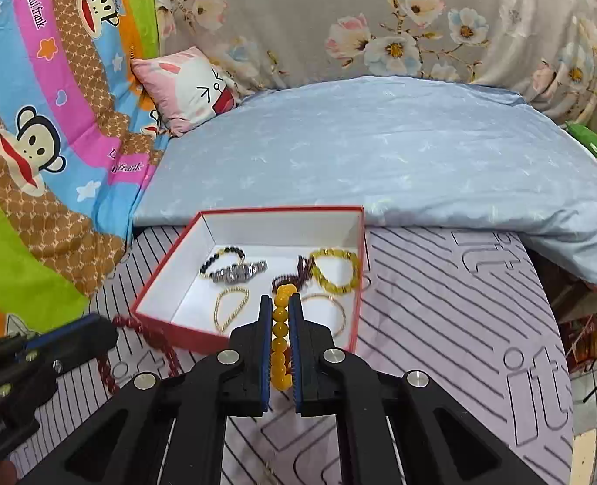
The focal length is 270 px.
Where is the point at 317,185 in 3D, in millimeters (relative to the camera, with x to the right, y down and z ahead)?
(30, -90, 424)

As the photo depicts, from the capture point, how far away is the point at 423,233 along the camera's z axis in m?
0.351

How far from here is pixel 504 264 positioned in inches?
11.05

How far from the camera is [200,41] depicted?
847mm

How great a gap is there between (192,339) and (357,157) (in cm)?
40.8

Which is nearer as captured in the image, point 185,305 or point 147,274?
point 185,305

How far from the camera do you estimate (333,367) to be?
7.4 cm

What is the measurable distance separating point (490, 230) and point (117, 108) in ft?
3.171

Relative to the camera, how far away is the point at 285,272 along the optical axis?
1.127 ft

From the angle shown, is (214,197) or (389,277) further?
(214,197)

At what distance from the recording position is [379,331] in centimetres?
25.9

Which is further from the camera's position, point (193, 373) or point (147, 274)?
point (147, 274)

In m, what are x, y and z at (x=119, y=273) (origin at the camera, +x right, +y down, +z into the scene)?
(-0.310, 0.056, 0.393)

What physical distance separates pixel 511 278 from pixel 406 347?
0.573ft

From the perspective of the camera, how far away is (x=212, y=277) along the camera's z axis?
0.346 meters

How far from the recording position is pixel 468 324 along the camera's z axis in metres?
0.237

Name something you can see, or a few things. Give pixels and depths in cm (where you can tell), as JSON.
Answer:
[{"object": "silver watch", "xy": [241, 272], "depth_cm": 34.2}, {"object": "orange bead bracelet", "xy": [281, 337]}]

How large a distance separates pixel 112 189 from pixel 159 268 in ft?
1.183
